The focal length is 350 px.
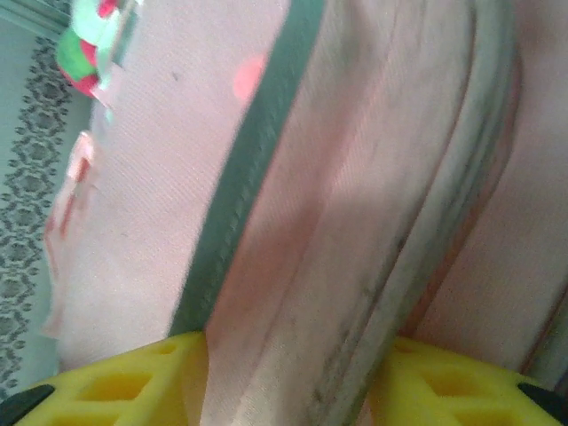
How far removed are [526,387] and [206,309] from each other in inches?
2.74

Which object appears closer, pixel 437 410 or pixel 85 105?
pixel 437 410

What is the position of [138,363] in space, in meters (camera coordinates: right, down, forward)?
(-0.030, 0.031, 0.072)

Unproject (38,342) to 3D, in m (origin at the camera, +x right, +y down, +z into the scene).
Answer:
(-0.414, 0.211, 0.582)

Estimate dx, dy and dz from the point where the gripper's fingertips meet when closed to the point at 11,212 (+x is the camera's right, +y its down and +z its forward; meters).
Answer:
(-0.457, -0.042, 0.486)

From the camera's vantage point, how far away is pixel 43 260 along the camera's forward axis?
600mm

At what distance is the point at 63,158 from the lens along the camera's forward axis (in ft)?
2.105

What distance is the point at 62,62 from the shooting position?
1.877 feet

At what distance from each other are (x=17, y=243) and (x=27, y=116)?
0.738ft

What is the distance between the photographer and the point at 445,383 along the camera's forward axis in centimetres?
7.2

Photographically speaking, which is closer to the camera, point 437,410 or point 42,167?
point 437,410

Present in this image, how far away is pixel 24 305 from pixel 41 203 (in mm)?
175

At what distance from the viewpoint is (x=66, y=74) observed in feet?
1.910

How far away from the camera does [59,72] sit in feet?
2.150

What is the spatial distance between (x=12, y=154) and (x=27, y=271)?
200 mm

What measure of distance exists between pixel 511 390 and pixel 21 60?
812 mm

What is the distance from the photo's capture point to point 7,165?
58.3 cm

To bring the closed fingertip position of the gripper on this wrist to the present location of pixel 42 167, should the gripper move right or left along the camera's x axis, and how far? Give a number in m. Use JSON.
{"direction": "left", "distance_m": 0.433}

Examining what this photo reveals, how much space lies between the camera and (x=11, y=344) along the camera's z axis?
55.8 cm

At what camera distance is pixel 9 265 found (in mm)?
568

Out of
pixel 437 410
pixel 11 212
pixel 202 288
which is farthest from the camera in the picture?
pixel 11 212

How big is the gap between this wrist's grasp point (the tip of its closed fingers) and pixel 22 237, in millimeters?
662

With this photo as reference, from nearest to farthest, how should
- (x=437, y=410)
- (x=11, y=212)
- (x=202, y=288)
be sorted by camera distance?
(x=437, y=410) → (x=202, y=288) → (x=11, y=212)

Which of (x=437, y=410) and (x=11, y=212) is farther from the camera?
(x=11, y=212)

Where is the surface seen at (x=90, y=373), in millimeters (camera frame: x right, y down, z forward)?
(-38, 31, 68)

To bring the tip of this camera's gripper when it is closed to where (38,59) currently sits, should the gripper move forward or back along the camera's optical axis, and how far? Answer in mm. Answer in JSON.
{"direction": "forward", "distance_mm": 540}

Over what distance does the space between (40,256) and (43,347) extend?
0.503ft
